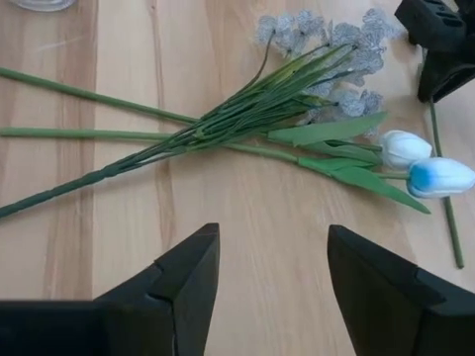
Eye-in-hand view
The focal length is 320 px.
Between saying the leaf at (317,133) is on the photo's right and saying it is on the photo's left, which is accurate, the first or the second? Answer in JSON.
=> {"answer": "the first"}
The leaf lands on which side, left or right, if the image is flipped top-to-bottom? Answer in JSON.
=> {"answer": "right"}
